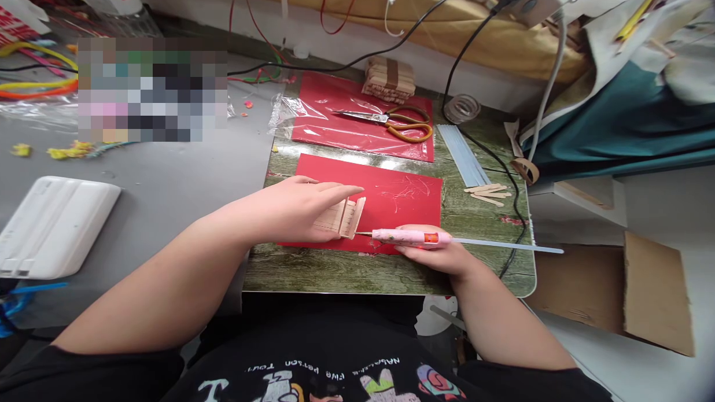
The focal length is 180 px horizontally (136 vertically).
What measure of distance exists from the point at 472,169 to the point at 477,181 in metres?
0.04

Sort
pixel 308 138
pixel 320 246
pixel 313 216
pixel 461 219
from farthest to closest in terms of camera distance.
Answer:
pixel 461 219, pixel 308 138, pixel 320 246, pixel 313 216

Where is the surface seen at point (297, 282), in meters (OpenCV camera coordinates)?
(-0.094, 0.168, 0.272)

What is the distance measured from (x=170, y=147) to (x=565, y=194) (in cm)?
97.4

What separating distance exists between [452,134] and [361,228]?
1.145 feet

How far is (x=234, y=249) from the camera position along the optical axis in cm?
17.5

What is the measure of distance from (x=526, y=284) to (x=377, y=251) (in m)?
0.36

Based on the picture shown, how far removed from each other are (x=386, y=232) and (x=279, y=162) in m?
0.23

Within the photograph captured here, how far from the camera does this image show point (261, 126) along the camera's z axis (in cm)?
30.4

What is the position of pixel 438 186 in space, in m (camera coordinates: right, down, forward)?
(0.164, -0.038, 0.399)

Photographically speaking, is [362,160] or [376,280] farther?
[362,160]

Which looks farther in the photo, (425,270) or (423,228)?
(425,270)

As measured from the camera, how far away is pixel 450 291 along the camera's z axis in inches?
14.00

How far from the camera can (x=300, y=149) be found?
12.52 inches

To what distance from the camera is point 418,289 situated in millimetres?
334

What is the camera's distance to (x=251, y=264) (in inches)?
10.16

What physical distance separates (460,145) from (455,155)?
0.110 feet

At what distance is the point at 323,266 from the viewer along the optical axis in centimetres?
29.0

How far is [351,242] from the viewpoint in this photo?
1.015ft

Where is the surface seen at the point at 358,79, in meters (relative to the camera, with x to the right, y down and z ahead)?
(-0.001, -0.343, 0.402)

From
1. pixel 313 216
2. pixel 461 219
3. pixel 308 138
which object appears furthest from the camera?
pixel 461 219

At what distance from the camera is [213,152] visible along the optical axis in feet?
0.89

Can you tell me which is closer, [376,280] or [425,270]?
[376,280]
